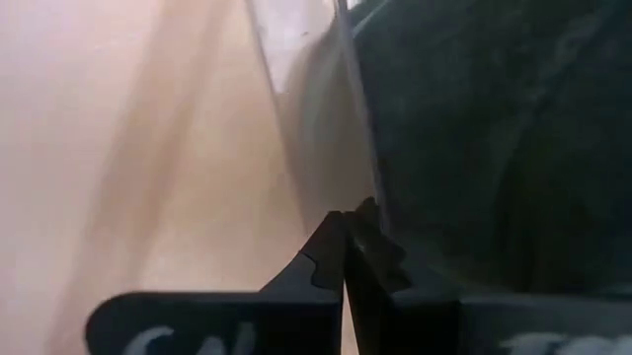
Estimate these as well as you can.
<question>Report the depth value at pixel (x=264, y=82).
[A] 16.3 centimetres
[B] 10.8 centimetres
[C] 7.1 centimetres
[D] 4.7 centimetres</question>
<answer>A</answer>
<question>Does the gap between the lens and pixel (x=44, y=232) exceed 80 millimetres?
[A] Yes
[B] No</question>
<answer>A</answer>
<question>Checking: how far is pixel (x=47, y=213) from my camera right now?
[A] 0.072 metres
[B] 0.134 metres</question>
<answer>B</answer>
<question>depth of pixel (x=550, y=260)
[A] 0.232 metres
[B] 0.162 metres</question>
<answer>B</answer>
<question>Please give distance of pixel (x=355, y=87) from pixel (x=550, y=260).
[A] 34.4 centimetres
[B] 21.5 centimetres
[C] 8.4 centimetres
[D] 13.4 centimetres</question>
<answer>D</answer>
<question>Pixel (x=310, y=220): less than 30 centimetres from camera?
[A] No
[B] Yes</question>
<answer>B</answer>
